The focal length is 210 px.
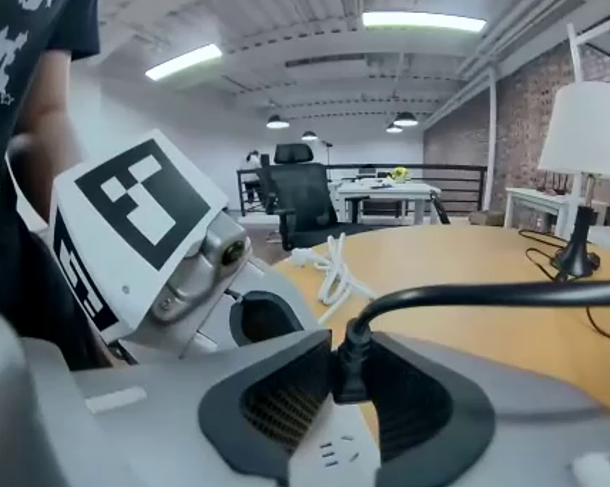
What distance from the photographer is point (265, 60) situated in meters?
2.556

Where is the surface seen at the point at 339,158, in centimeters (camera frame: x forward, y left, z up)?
(455.3, -73.6, 191.0)

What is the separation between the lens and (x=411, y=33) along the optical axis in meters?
1.717

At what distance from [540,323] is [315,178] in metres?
1.578

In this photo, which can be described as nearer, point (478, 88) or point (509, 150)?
point (509, 150)

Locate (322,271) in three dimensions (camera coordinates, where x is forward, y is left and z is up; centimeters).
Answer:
(37.3, -3.0, -4.8)

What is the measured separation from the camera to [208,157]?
420.0 cm

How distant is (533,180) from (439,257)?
2460mm

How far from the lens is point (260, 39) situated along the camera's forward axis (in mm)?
2266

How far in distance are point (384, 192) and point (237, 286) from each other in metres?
1.414

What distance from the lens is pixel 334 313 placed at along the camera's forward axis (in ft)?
0.856

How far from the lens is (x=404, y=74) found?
2830 mm

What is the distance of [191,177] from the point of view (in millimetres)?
114

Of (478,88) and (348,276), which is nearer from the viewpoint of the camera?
(348,276)

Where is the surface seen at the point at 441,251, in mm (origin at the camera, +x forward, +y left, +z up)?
(391, -284, -20)

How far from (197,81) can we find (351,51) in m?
2.536

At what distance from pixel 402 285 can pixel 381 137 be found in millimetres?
4765

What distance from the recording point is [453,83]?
2.723m

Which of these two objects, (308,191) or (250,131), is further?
(250,131)

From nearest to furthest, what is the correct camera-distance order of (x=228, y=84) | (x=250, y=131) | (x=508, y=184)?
(x=508, y=184)
(x=228, y=84)
(x=250, y=131)

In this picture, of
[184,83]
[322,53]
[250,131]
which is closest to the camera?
[322,53]

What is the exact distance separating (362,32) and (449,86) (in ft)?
7.563

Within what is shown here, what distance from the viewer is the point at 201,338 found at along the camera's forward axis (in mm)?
110
